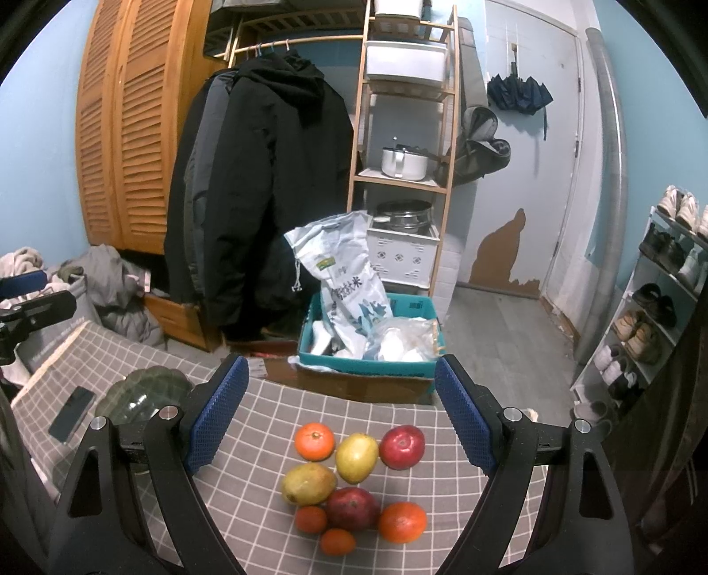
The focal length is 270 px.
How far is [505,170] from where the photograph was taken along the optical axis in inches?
49.75

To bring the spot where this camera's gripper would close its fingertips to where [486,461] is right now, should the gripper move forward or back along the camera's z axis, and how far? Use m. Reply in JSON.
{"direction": "back", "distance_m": 0.068}

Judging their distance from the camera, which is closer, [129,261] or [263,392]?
[263,392]

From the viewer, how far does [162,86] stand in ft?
1.72

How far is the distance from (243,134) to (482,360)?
1233mm

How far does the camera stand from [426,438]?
40.2cm

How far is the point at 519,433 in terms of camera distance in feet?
0.20

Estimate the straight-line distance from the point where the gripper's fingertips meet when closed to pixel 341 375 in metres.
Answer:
0.51

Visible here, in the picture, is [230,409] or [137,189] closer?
[230,409]

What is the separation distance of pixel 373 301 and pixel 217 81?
774 millimetres

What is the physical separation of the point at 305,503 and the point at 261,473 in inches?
3.81

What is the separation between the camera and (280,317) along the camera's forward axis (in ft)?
3.49

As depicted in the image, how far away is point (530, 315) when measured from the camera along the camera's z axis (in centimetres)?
139.8

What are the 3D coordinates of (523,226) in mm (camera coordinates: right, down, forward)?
(1117, -369, 1391)

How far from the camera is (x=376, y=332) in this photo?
2.135 ft

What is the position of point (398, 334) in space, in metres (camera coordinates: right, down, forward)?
(0.136, 0.116, 0.640)

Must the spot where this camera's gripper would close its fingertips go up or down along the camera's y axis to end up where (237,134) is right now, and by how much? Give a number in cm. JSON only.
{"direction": "up", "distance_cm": 40.3}

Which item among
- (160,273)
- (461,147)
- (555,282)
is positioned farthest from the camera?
(555,282)

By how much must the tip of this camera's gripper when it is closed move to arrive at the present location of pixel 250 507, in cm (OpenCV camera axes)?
(-13.2, 27.9, 14.9)

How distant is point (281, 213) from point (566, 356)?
1.52 metres

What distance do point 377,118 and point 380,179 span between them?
366 mm

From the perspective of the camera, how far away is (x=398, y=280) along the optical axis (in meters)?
0.83

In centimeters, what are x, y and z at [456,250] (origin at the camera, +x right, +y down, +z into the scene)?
(49.0, -15.4, 109.8)

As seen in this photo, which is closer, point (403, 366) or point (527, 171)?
point (403, 366)

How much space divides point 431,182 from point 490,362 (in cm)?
82.6

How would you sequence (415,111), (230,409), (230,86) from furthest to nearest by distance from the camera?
(415,111), (230,86), (230,409)

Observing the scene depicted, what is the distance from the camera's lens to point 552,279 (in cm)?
143.5
